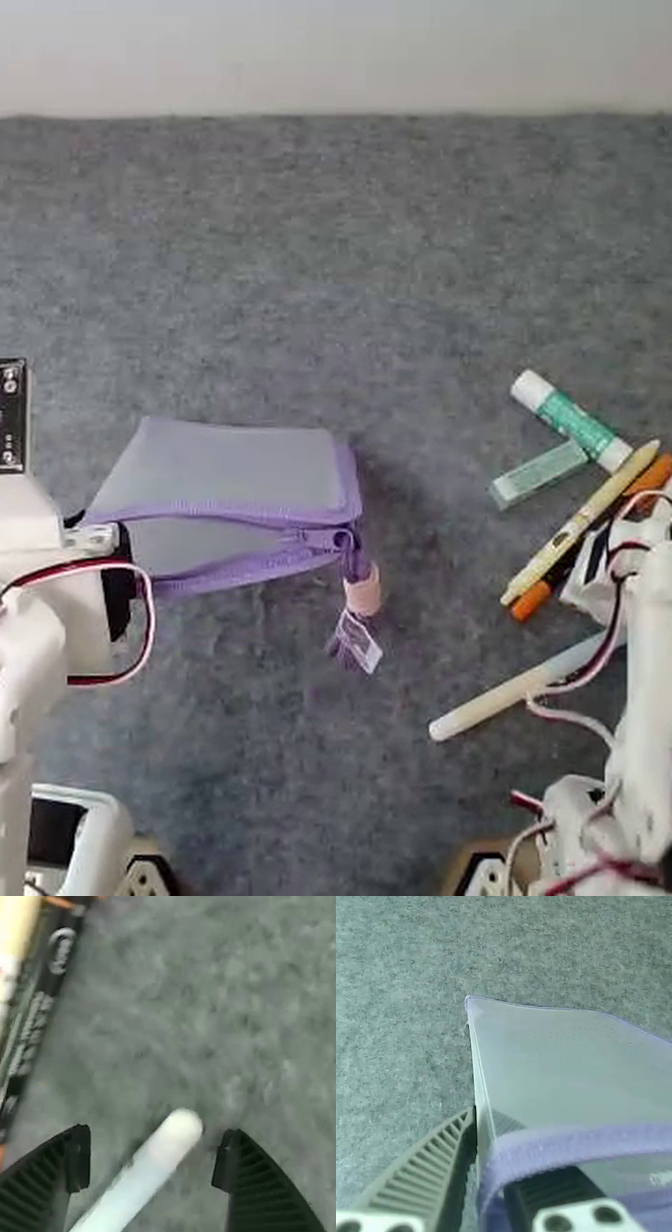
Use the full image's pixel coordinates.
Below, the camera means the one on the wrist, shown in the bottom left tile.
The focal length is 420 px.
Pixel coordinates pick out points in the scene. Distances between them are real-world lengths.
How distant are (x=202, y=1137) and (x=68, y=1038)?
0.168 feet

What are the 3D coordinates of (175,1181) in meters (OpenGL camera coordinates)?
(0.002, -0.037, -0.132)

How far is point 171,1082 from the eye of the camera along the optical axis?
0.13 m

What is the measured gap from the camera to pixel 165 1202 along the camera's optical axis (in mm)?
133

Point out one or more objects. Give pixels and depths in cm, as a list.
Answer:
- orange marker (44, 988): 11.6 cm
- white pen (127, 1195): 12.7 cm

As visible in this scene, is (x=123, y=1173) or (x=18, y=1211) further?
(x=123, y=1173)

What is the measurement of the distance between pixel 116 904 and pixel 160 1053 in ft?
0.14

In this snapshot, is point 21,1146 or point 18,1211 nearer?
point 18,1211

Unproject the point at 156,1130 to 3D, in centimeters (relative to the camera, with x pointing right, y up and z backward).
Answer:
(-0.4, -2.0, -12.9)

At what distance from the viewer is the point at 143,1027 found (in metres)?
0.12

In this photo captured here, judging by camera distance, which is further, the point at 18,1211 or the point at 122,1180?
the point at 122,1180

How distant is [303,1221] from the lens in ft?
0.30

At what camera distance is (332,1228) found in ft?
0.45

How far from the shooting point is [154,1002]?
0.12 metres

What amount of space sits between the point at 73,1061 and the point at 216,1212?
6.6 centimetres

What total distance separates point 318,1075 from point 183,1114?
41mm

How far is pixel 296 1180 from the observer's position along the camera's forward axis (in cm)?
13.3

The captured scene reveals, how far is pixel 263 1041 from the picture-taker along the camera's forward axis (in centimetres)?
12.5
